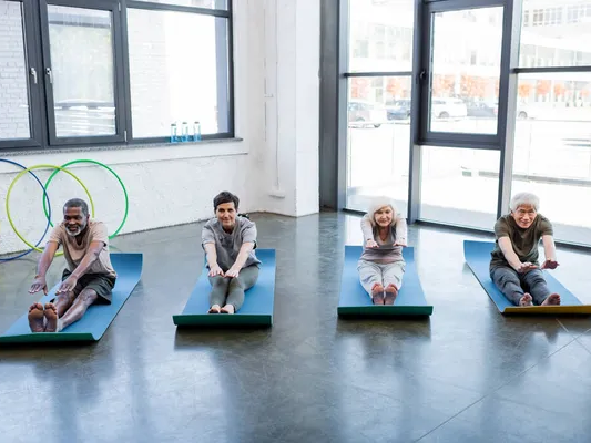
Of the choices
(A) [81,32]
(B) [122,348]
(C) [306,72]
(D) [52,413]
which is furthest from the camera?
(C) [306,72]

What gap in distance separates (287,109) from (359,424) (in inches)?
196

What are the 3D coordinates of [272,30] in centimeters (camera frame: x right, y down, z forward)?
(-26, -217, 722)

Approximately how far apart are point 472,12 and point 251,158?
9.76 feet

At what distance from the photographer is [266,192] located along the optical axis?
773 cm

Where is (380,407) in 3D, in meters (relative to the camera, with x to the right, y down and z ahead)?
(0.40, 0.86, 2.94)

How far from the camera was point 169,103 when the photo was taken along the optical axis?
22.8 ft

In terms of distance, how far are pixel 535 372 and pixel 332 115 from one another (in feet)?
16.0

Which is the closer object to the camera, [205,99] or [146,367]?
[146,367]

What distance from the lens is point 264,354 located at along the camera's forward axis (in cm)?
354

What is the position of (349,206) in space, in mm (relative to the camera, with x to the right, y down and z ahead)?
(675, -186, 7903)

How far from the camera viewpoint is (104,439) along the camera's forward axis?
2685 millimetres

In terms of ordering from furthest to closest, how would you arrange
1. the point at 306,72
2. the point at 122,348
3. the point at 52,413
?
the point at 306,72 → the point at 122,348 → the point at 52,413

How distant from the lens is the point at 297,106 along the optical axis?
283 inches

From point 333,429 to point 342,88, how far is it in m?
5.38

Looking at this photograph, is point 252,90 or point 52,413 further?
point 252,90

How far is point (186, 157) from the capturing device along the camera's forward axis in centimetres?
699

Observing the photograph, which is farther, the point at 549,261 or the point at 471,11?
the point at 471,11

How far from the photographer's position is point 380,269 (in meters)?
4.54

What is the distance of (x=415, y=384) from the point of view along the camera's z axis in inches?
125

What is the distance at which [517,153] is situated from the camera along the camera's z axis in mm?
6354

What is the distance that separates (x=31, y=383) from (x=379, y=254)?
8.21 feet

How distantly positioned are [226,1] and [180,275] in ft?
11.9
